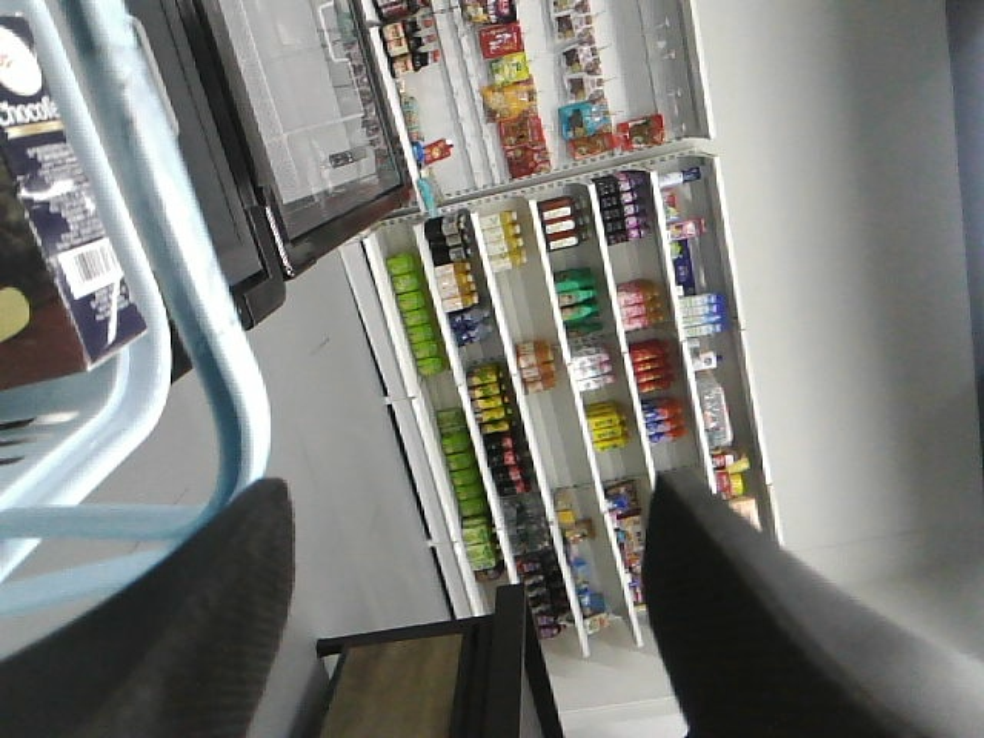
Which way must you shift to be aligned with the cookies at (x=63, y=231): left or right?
left
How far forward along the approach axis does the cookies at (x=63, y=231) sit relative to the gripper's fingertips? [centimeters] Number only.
15.6
